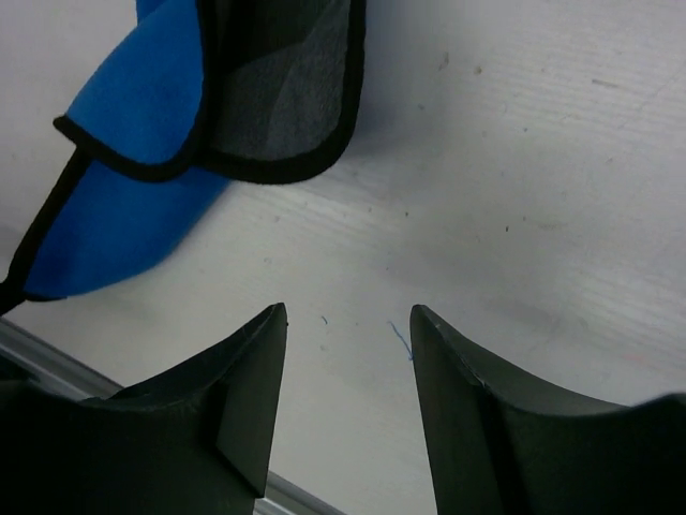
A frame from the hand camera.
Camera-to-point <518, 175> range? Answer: ~17.9 cm
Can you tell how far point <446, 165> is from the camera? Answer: ~18.9 cm
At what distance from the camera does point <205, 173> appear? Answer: ~22.1 cm
